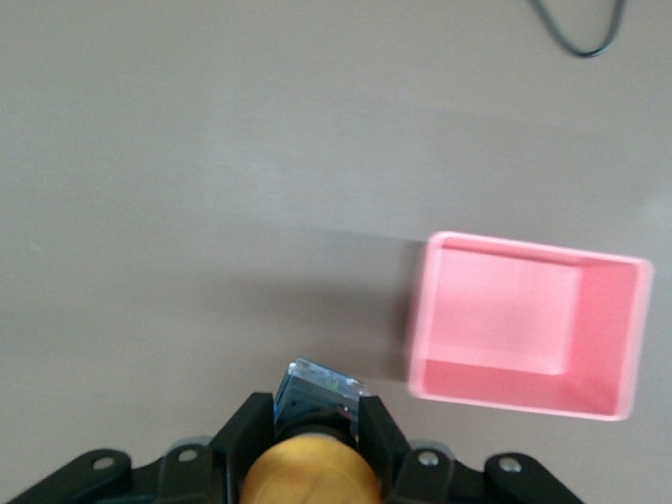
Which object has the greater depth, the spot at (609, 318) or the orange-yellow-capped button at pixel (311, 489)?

The spot at (609, 318)

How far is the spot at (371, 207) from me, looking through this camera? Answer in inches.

14 inches

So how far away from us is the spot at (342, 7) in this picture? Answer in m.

0.35 metres

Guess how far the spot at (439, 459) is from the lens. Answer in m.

0.12 metres

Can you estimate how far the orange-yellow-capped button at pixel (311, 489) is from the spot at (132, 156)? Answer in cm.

31 centimetres

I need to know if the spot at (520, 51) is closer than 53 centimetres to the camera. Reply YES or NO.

YES

